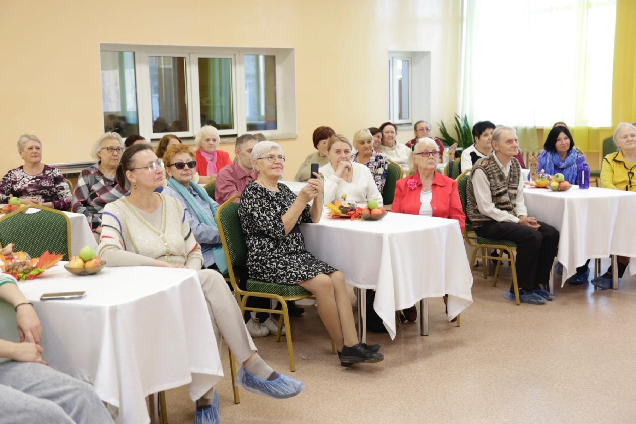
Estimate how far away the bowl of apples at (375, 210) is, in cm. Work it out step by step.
Endpoints: (360, 212), (387, 212)
True size ≈ 15.5 cm
Apparent size = 387 - 360 = 27 px
Focal length ≈ 680 px
Depth = focal length × true size / apparent size = 680 × 15.5 / 27 = 390.4 cm
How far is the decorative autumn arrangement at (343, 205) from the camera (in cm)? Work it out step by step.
Endpoints: (325, 208), (361, 208)
True size ≈ 21.8 cm
Apparent size = 361 - 325 = 36 px
Depth = focal length × true size / apparent size = 680 × 21.8 / 36 = 411.8 cm
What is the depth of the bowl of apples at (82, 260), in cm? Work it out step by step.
Endpoints: (68, 271), (93, 248)
True size ≈ 13.0 cm
Apparent size = √((93 - 68)² + (271 - 248)²) = 34 px
Depth = focal length × true size / apparent size = 680 × 13.0 / 34 = 260.0 cm
